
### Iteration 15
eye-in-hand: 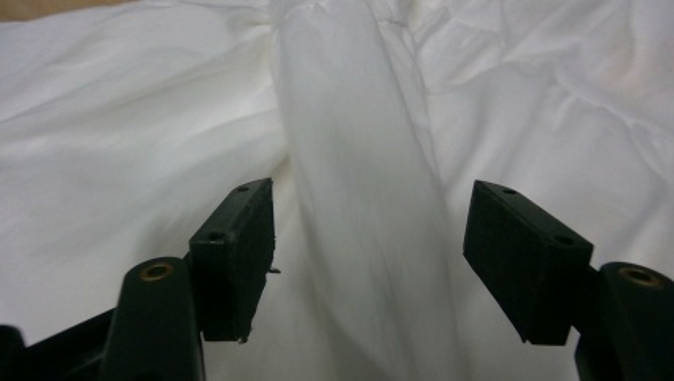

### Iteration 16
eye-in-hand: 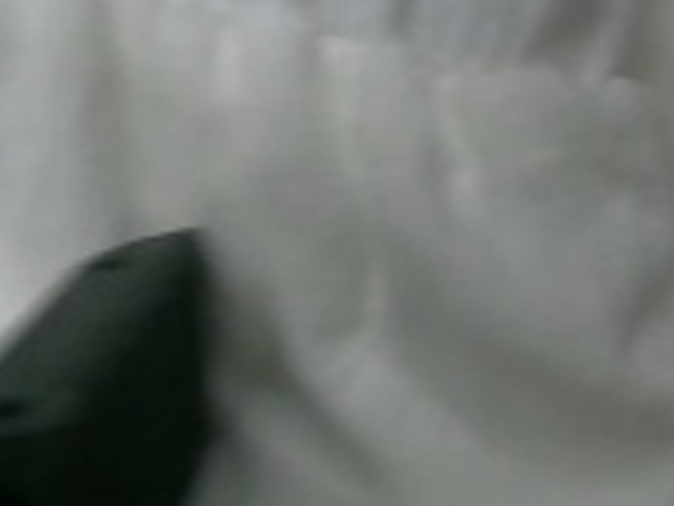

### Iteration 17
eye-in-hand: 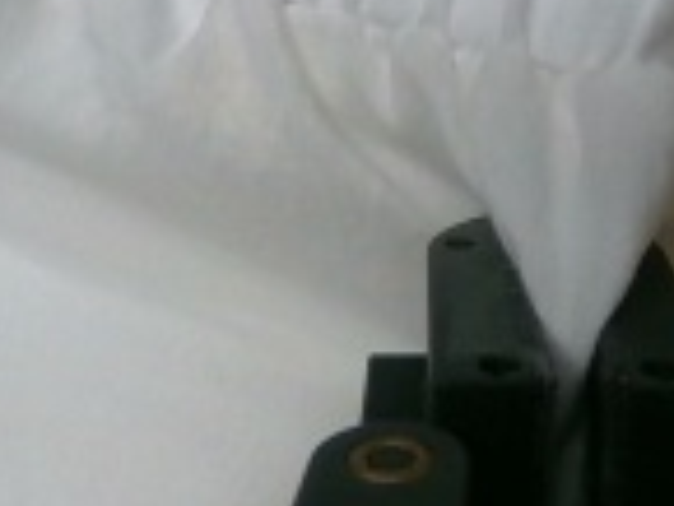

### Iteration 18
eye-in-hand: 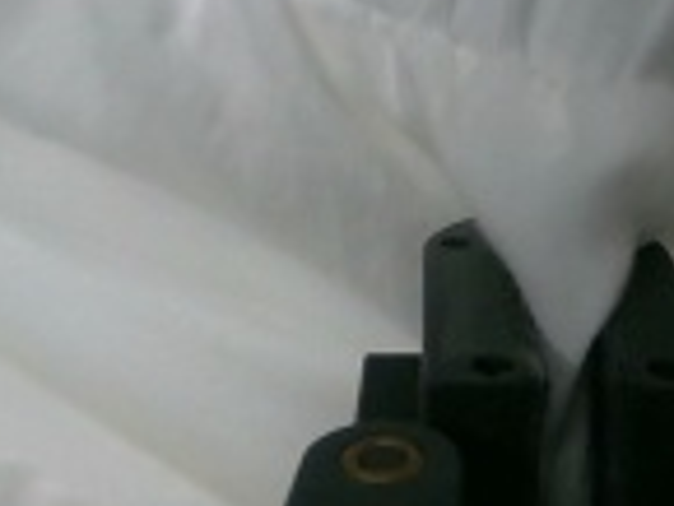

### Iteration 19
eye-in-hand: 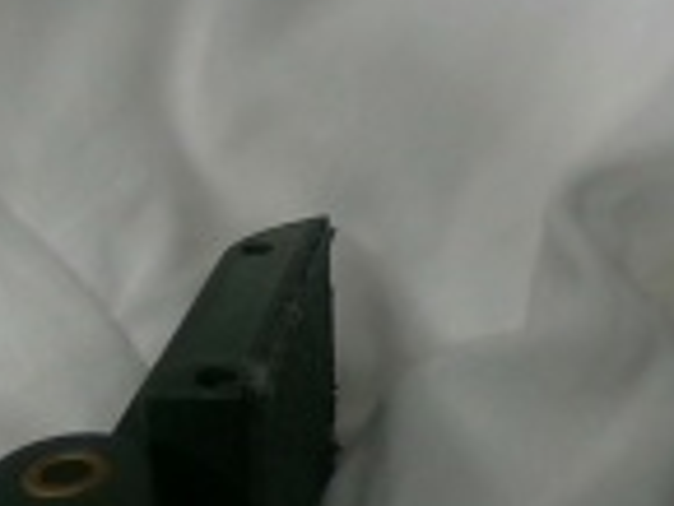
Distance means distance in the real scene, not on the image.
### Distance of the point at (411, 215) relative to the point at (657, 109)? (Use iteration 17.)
0.029 m

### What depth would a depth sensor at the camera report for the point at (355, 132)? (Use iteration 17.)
0.111 m

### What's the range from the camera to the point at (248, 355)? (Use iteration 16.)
0.096 m

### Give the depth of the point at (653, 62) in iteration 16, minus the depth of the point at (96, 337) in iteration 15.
0.041 m

